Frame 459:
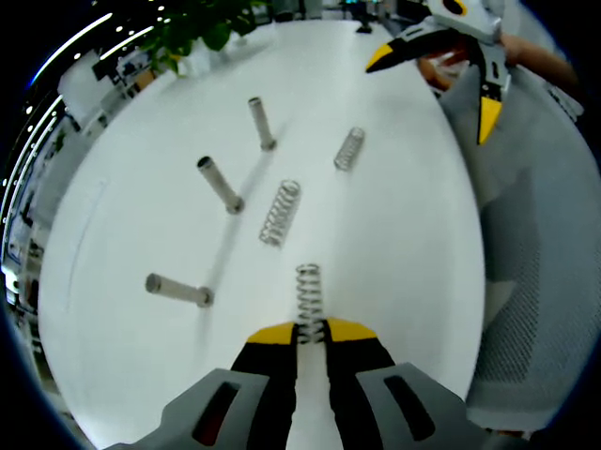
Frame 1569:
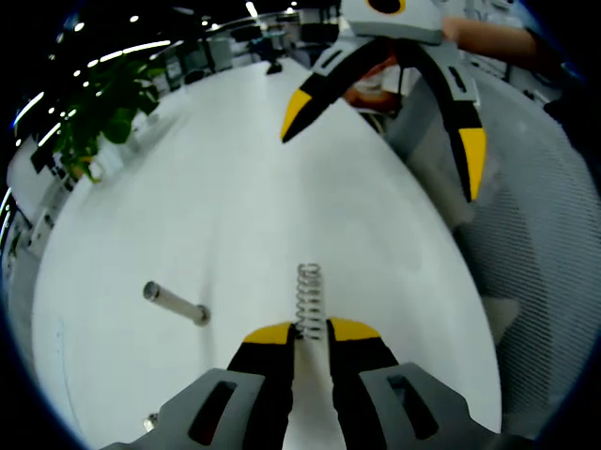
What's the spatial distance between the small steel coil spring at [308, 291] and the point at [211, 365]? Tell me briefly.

Approximately 9.0 cm.

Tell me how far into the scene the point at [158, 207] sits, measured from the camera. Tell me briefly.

20.4 cm from the camera.

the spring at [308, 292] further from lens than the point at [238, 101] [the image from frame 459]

no

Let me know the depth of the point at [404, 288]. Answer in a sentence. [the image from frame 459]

The point at [404, 288] sits about 12.3 cm away.

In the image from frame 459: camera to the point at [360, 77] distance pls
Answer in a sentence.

Its depth is about 25.9 cm.

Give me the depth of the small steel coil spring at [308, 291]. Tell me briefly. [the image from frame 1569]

About 13.1 cm from the camera.

